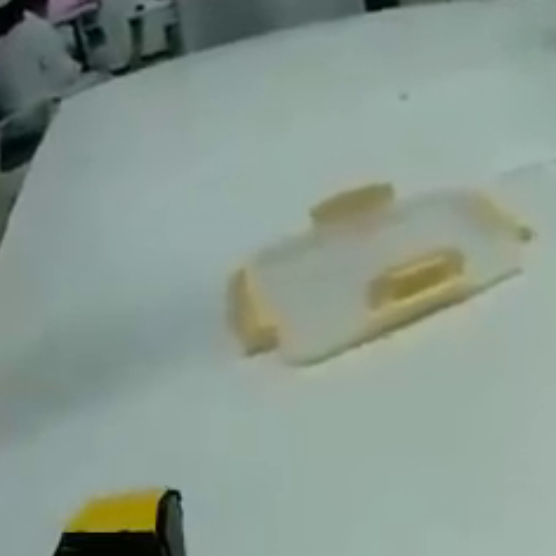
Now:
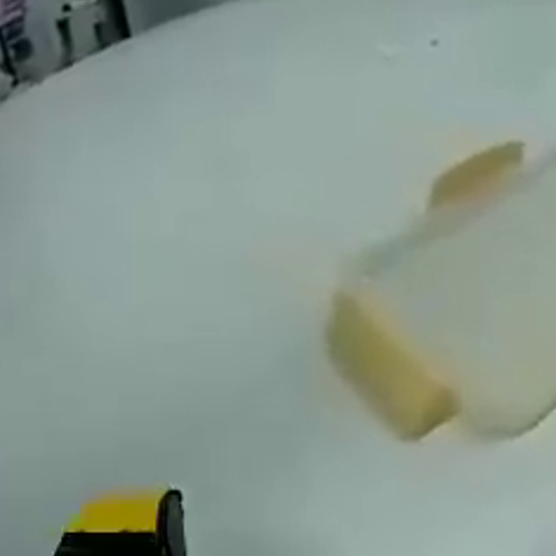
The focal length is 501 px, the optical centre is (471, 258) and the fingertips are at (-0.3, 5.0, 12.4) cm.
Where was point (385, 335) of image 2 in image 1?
[250, 297]
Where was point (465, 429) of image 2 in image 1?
[278, 358]
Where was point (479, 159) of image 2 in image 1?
[348, 195]
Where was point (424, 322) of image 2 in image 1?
[282, 295]
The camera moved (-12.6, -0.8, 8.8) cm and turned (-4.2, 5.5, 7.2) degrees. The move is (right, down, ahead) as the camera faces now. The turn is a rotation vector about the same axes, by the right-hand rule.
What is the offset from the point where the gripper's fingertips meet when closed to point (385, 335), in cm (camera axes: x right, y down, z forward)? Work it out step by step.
Match in image 1: (250, 297)
Lens distortion: too large to triangulate
Depth by eye ≈ 18.4 cm
Right of the camera = (x - centre x) × depth / focal length = (385 - 471) × 18.4 / 501 = -3.2 cm
Down from the camera = (y - centre y) × depth / focal length = (335 - 258) × 18.4 / 501 = 2.8 cm
Offset = (right, down, depth) - fingertips = (-3.2, 2.8, 18.4) - (-0.3, 5.0, 12.4) = (-2.9, -2.2, 6.0) cm
Is that point where the fingertips would close? no
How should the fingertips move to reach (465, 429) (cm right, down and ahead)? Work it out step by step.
Match in image 1: (278, 358)
Lens distortion: too large to triangulate
Depth by eye ≈ 16.8 cm
Right of the camera ≈ -0.2 cm
Down from the camera ≈ 6.0 cm
Offset = (right, down, depth) - fingertips = (-0.2, 6.0, 16.8) - (-0.3, 5.0, 12.4) = (0.1, 1.0, 4.4) cm
Is that point where the fingertips would close? no
